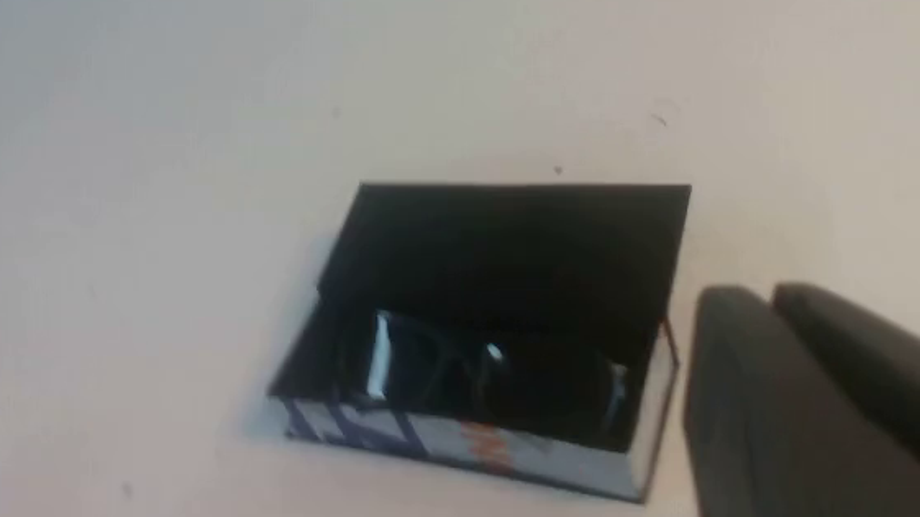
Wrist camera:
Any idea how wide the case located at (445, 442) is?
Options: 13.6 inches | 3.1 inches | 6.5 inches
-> 6.5 inches
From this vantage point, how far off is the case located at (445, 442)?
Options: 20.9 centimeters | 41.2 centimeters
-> 41.2 centimeters
